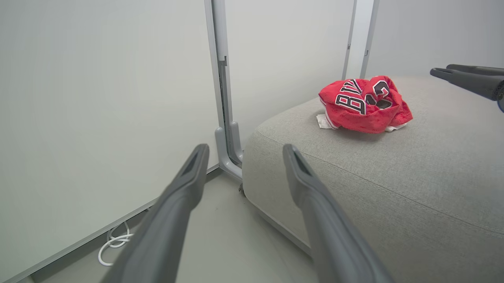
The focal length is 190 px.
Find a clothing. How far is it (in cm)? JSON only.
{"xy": [366, 106], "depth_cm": 36.2}
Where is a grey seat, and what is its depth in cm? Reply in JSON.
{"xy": [412, 178], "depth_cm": 30.2}
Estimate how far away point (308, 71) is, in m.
1.09
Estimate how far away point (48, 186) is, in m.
0.44
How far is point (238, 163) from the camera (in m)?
0.87
